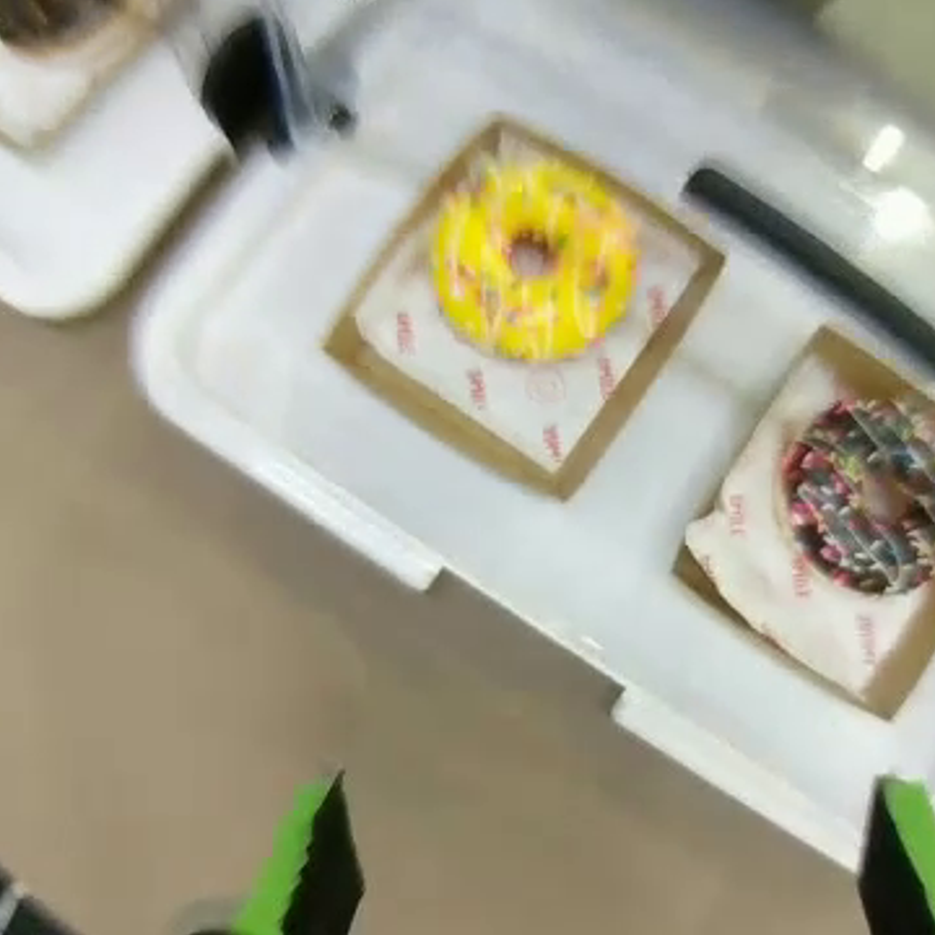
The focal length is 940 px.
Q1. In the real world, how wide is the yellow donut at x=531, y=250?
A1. ~0.092 m

